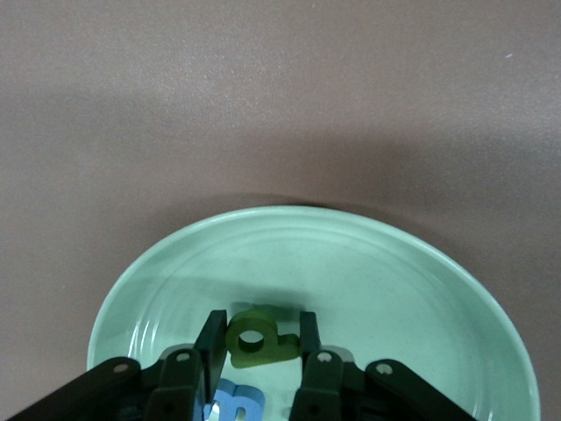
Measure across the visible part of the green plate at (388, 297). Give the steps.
Physical size ≈ 15.8 cm
Opposite edges: (121, 276), (515, 329)
Size in the image = √((515 - 121)² + (329 - 276)²) = 398 px
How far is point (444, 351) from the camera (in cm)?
15.8
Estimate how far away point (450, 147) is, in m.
0.14
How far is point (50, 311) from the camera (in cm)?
18.9
